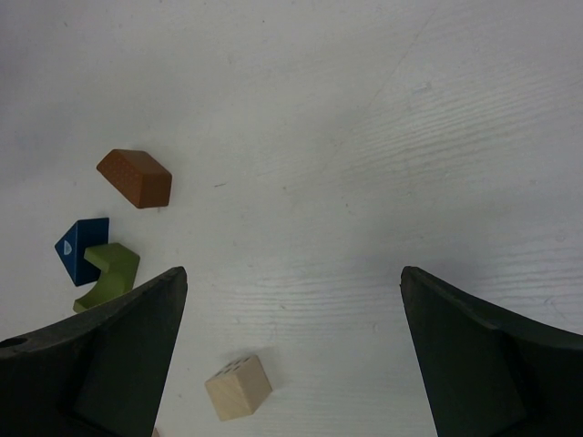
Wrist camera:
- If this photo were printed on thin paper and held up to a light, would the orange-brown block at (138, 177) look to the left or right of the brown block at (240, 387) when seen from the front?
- Left.
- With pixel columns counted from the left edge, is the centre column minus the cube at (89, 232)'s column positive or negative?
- Positive.
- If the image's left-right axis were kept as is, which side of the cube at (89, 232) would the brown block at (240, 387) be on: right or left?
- Right.
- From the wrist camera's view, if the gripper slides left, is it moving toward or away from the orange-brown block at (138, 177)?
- Toward.
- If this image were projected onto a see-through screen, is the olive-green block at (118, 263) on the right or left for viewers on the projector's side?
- Left.
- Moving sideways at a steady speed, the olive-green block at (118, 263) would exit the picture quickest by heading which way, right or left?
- Left.
